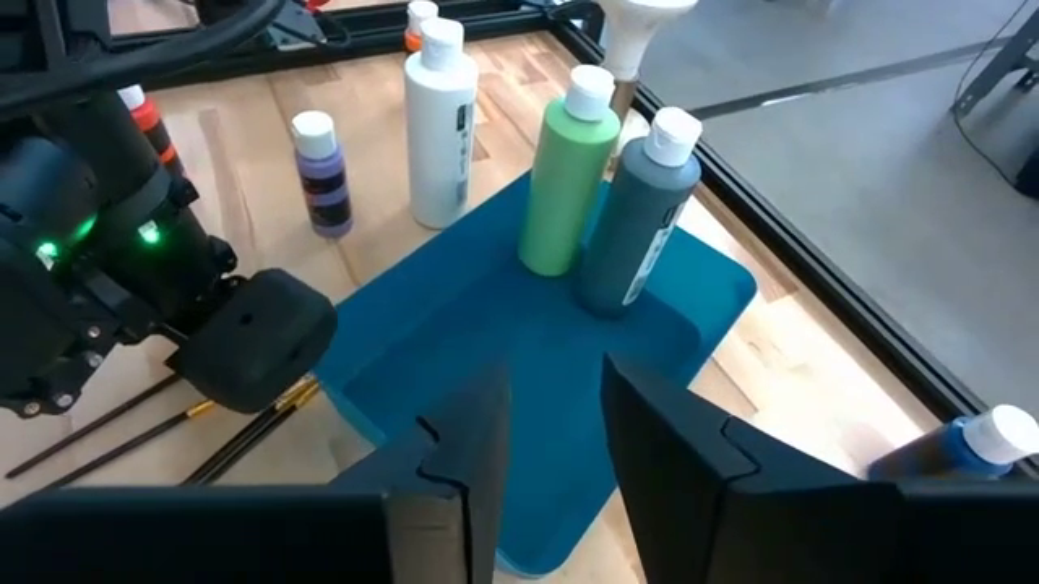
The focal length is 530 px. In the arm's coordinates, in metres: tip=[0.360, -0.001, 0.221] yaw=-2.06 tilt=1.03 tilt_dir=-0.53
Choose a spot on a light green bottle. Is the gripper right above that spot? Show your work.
Light green bottle: pixel (582, 124)
Going straight down, the gripper lands at: (507, 582)
Gap right in the picture ≈ 0.036 m
Gap up in the picture ≈ 0.229 m
Picture right, in the arm's axes = (cos(yaw), sin(yaw)) = (cos(-2.06), sin(-2.06)) = (-0.470, -0.883)
Picture up, in the arm's axes = (-sin(yaw), cos(yaw)) = (0.883, -0.470)
Move = gap right * picture right + gap up * picture up = 0.036 * (-0.470, -0.883) + 0.229 * (0.883, -0.470) = (0.185, -0.139) m
Goal = tip + move = (0.360, -0.001) + (0.185, -0.139) = (0.545, -0.140) m
Distance to move = sqrt(0.185^2 + (-0.139)^2) = 0.231 m
Lined up (within 0.02 m)? 0.231 >= 0.02, so no
